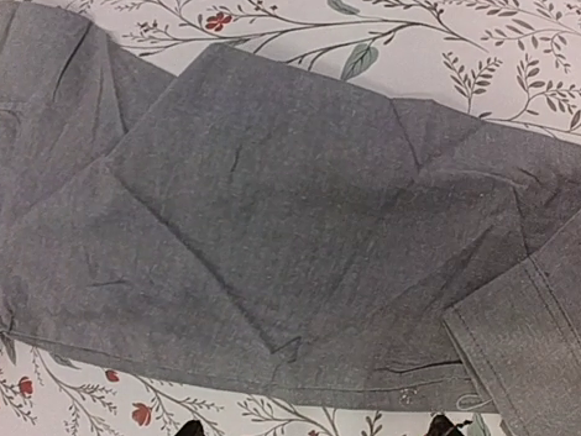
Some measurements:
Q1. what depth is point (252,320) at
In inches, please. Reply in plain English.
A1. Point (252,320) sits about 7.4 inches away.

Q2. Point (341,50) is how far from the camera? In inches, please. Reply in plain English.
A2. About 8.6 inches from the camera.

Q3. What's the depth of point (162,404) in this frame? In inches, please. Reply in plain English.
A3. Looks like 7.2 inches.

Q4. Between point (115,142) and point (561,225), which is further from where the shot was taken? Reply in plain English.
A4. The farther one is point (115,142).

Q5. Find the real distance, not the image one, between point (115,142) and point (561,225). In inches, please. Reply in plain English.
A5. My estimate is 9.5 inches.

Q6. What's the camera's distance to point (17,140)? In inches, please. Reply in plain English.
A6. Roughly 9.2 inches.

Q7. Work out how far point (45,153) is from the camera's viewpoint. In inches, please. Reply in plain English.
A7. It's about 8.9 inches away.

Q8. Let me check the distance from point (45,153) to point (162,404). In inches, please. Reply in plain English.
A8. I'd say 6.4 inches.

